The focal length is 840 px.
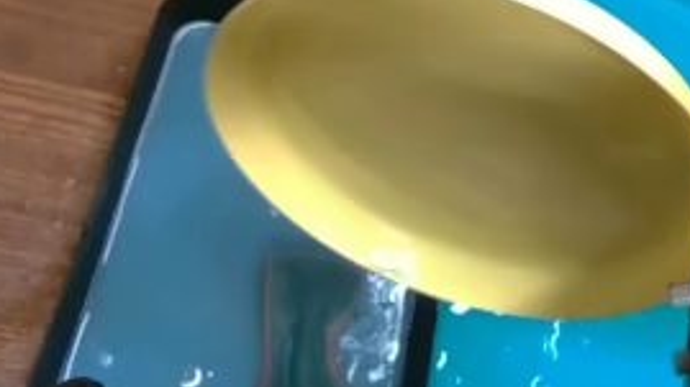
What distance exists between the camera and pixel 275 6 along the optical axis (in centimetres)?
25.3

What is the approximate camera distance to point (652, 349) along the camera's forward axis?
510 mm

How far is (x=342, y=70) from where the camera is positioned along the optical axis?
0.927 ft

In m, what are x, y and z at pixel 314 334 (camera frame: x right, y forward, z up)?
(-0.014, 0.479, -0.077)

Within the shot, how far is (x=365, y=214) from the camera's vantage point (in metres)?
0.335

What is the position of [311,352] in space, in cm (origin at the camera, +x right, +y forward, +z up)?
(-1.5, 47.6, -8.6)

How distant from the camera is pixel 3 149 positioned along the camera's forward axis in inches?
19.30

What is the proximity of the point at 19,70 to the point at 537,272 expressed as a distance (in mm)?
325

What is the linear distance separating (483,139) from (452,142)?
1.2 cm

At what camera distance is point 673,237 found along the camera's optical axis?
0.280 m

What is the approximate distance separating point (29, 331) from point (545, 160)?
29.6 cm

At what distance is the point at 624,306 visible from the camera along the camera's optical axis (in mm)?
306

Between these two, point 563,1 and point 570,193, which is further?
point 570,193

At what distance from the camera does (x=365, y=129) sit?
12.09 inches

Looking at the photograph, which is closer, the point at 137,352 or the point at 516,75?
the point at 516,75

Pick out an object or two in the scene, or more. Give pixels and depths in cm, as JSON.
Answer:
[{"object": "plate", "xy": [445, 129], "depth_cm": 29.6}, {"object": "dark sponge-like block", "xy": [309, 344], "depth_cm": 47.7}, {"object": "dark blue tray", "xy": [188, 311], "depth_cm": 47.4}]

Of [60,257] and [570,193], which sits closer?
[570,193]

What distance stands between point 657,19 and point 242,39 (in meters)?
0.417
